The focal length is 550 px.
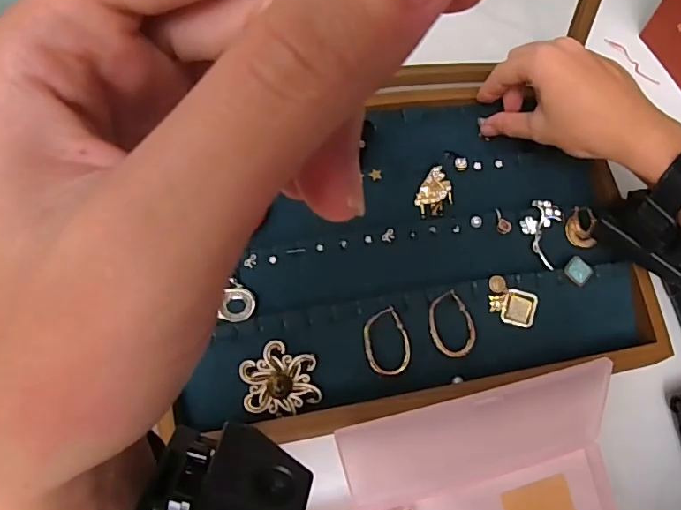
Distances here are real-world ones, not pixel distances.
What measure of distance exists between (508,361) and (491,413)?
40mm

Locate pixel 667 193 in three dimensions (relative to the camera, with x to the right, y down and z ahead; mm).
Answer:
(192, -46, 285)

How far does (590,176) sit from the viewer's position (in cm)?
40.0

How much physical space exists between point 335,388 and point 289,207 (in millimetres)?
131

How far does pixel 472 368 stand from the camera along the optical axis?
0.347 m

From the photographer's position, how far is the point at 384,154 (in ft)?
1.335

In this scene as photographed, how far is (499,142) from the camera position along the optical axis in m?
0.416

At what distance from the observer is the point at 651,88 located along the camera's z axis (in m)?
0.484

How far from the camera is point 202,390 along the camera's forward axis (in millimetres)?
339

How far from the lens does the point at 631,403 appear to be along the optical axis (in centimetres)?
34.4

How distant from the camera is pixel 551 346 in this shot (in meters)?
0.356

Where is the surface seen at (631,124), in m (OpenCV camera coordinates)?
(0.173, -0.090, 0.298)

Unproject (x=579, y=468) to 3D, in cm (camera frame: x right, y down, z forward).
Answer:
(16.4, 14.5, 32.7)

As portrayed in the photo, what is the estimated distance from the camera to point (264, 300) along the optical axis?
36.0 cm
